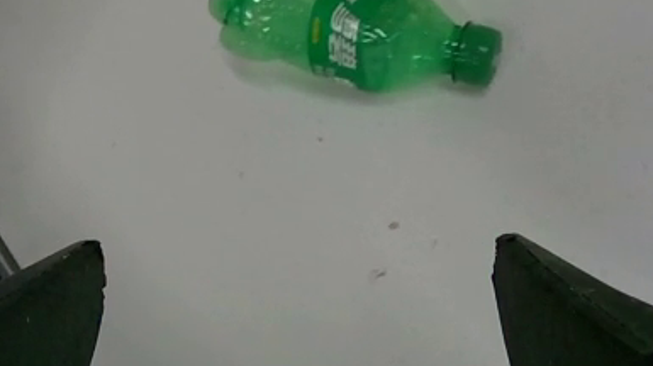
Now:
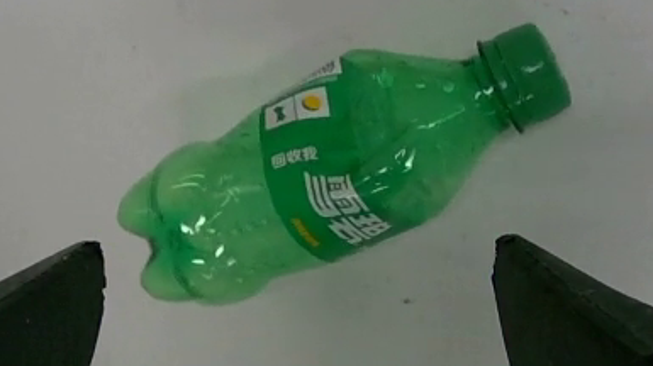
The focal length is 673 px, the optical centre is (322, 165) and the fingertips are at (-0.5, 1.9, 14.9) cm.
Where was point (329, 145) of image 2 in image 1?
[363, 3]
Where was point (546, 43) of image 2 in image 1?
[500, 45]
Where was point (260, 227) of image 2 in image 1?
[294, 17]
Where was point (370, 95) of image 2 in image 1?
[401, 3]
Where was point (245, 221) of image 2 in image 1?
[289, 10]
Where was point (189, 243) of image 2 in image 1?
[252, 1]
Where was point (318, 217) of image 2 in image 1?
[328, 26]
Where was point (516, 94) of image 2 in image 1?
[465, 55]
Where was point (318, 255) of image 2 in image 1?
[310, 52]
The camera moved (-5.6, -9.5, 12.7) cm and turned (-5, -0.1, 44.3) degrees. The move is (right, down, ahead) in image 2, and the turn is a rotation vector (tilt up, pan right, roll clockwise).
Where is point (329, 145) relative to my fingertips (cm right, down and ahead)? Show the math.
Match in image 1: (363, 3)
Lens distortion: small
Corrected for the turn = (363, 3) rotated by (5, 0.1, -44.3) degrees = (215, -37)
Disparity in y = -37 − 145 = -182 px
Pixels from centre = -37 − 165 = -202 px
Depth = (focal length × move down − pixels from centre × move ahead) ÷ disparity = (673 × (-9.5) − (-202) × 12.7) ÷ (-182) = (-6393.5 − (-2565.4)) ÷ (-182) = -3828.1 ÷ (-182) = 21.0 cm
Right of the camera = (x − centre x) × depth ÷ focal length = (329 − 322) × 21.0 ÷ 673 = 0.2 cm
Down from the camera = (y − centre y) × depth ÷ focal length = (145 − 165) × 21.0 ÷ 673 = -0.6 cm
From the fingertips = (right, down, depth) − fingertips = (0.2, -0.6, 21.0) − (-0.5, 1.9, 14.9) = (0.7, -2.5, 6.1) cm
Would closing now pinch that exact spot? no
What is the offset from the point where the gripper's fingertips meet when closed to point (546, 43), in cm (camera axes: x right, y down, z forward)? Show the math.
Match in image 1: (500, 45)
Lens distortion: small
Corrected for the turn = (500, 45) rotated by (5, 0.1, -44.3) degrees = (346, -105)
Disparity in x = 346 − 546 = -200 px
Pixels from centre = 346 − 322 = 24 px
Depth = (focal length × move right − pixels from centre × move ahead) ÷ disparity = (673 × (-5.6) − 24 × 12.7) ÷ (-200) = (-3768.8 − 304.8) ÷ (-200) = -4073.6 ÷ (-200) = 20.4 cm
Right of the camera = (x − centre x) × depth ÷ focal length = (546 − 322) × 20.4 ÷ 673 = 6.8 cm
Down from the camera = (y − centre y) × depth ÷ focal length = (43 − 165) × 20.4 ÷ 673 = -3.7 cm
From the fingertips = (right, down, depth) − fingertips = (6.8, -3.7, 20.4) − (-0.5, 1.9, 14.9) = (7.3, -5.6, 5.5) cm
Would closing now pinch that exact spot? no
